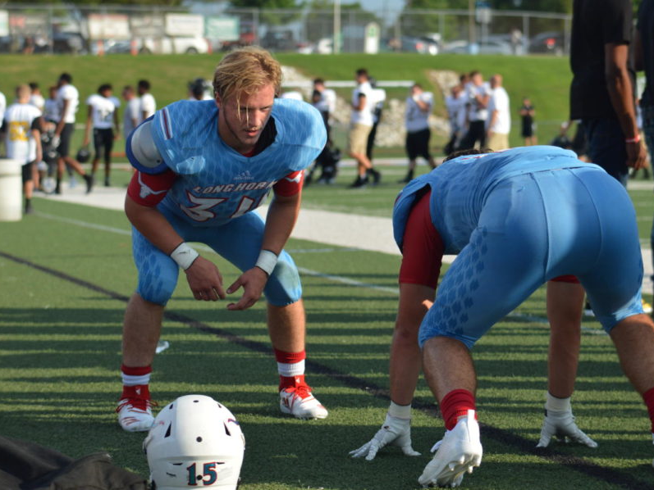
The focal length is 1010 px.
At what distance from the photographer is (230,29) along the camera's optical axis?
5125 centimetres

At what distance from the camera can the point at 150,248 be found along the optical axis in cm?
434

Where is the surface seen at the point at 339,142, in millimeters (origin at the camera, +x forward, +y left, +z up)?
(30185, -366, 3063)

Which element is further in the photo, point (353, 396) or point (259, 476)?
point (353, 396)

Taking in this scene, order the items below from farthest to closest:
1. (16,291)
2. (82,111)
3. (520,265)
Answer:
1. (82,111)
2. (16,291)
3. (520,265)

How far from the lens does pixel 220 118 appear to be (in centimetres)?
404

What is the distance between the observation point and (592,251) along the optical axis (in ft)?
10.5

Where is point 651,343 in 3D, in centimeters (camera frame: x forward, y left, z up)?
(352, -113, -34)

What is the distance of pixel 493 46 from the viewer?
5509cm

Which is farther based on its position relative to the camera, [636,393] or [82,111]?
[82,111]

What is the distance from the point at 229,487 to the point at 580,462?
1.32 metres

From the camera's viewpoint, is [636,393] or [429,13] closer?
[636,393]

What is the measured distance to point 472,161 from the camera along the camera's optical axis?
3.58 m

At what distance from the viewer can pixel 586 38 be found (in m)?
6.50

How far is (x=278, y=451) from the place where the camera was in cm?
400

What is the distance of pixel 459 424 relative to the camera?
3.13 meters

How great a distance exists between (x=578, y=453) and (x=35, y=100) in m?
18.3

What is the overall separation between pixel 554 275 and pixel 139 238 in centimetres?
198

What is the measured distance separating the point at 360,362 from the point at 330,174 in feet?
48.4

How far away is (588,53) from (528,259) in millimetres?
3820

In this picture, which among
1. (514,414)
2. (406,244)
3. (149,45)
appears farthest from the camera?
(149,45)

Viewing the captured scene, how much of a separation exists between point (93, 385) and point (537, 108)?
132 feet

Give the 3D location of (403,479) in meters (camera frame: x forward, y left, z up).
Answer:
(3.59, -0.27, -0.83)
